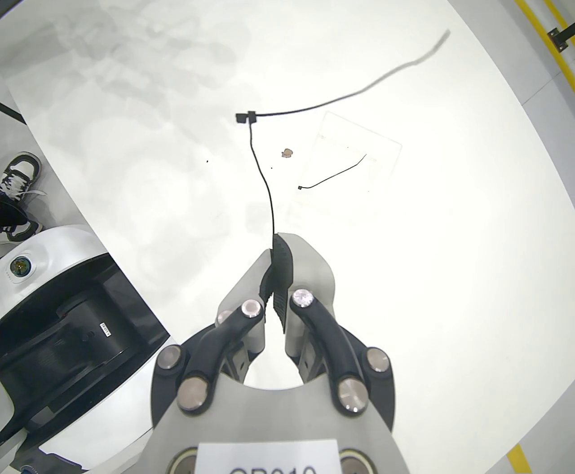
**checking depth order, the surface at <96, 177> or the surface at <100, 381> nearer the camera? Answer in JSON.**
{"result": "surface at <96, 177>"}

**distance camera the surface at <230, 141>
In inches, please. Answer in JSON.**
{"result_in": 10.5}

**Tell me the distance from the viewpoint to the surface at <423, 451>. In inches, please. Answer in JSON.**
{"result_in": 10.6}

**dist the surface at <100, 381> to the surface at <230, 141>? In inches, please. Answer in JSON.**
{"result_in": 27.5}

**How far apart, point to point, are the surface at <265, 169> and the surface at <241, 111>? In inches, please. Answer in JSON.**
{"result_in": 3.2}

